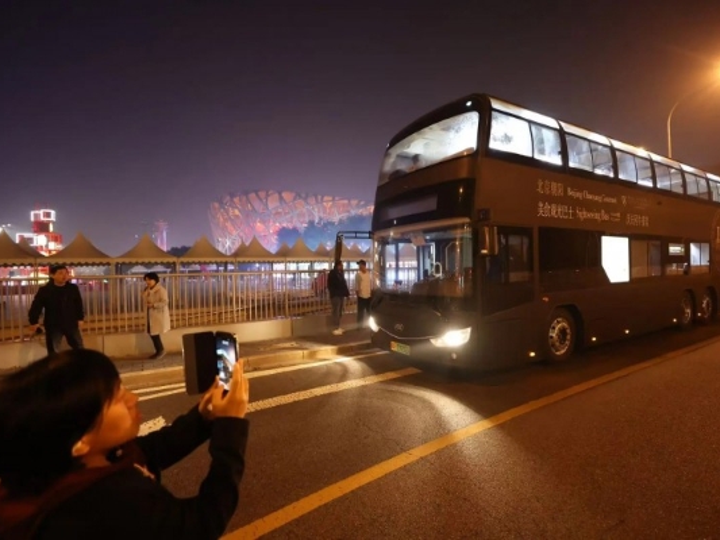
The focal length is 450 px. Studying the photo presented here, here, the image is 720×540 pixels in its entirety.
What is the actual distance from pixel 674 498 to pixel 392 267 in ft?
17.4

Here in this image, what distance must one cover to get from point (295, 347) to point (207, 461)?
538 centimetres

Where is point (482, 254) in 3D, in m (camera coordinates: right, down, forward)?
(1.70, -0.21, 6.19)

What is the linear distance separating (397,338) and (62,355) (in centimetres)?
618

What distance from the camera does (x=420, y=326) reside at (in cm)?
691

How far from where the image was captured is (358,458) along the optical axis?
4134 millimetres

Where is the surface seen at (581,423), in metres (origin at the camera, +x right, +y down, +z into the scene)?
(2.43, 1.68, 4.89)

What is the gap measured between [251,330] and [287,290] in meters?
1.43

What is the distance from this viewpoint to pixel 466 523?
3070 millimetres

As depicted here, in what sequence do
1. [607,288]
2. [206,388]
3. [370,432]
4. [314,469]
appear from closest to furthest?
1. [206,388]
2. [314,469]
3. [370,432]
4. [607,288]

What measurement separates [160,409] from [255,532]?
338 centimetres

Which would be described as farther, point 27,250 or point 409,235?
point 27,250

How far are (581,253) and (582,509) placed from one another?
560 centimetres

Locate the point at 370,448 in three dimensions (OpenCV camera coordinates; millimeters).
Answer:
(106, 1726, 4339)

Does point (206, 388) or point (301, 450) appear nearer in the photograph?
point (206, 388)

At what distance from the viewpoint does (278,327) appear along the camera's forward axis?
1100 cm

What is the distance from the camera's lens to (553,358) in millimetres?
7472

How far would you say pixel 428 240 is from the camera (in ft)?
23.5

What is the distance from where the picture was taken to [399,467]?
12.8ft

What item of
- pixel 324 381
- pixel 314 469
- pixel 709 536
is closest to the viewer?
pixel 709 536

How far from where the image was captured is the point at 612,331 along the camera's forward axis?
854cm

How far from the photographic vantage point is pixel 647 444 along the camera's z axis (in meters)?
4.29

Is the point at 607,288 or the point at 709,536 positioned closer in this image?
the point at 709,536
